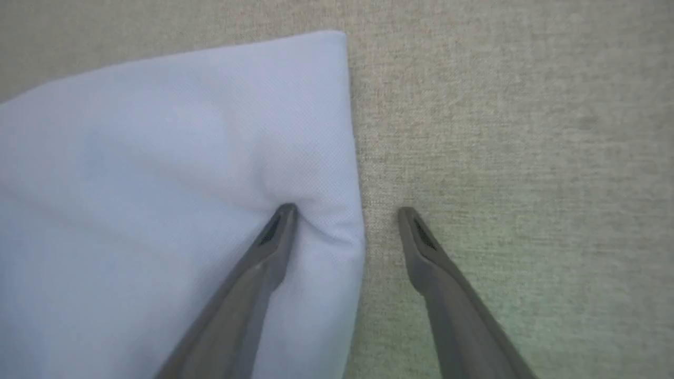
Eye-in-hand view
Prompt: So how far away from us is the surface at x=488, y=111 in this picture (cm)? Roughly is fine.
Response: 9 cm

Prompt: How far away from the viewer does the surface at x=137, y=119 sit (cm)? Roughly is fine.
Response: 11 cm

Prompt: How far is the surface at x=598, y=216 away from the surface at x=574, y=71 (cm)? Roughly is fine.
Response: 5 cm

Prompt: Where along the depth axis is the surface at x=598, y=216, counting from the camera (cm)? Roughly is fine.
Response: 8 cm

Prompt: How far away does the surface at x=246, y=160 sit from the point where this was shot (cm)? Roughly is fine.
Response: 10 cm

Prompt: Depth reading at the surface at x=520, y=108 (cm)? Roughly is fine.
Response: 9 cm

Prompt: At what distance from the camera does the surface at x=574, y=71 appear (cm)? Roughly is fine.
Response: 8 cm

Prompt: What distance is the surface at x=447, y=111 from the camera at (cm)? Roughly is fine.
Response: 9 cm

